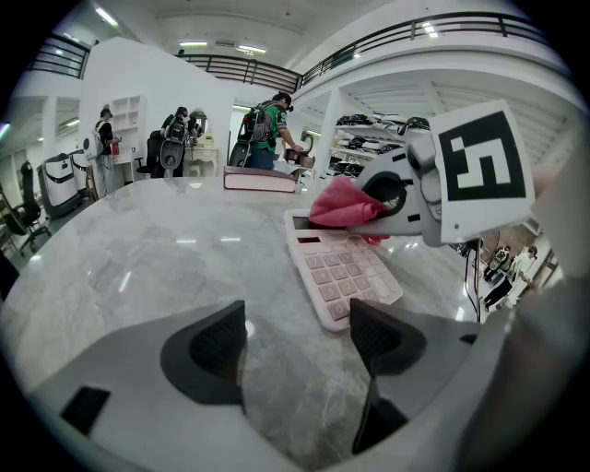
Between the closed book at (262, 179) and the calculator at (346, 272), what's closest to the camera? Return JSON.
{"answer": "calculator"}

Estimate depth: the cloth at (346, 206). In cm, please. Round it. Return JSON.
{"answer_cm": 16}

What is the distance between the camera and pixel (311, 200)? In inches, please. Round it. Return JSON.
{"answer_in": 17}

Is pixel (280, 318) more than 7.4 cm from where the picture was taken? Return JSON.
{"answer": true}

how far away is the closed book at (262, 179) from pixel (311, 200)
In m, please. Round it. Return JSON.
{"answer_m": 0.16}

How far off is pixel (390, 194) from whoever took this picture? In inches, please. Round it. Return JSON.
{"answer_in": 6}

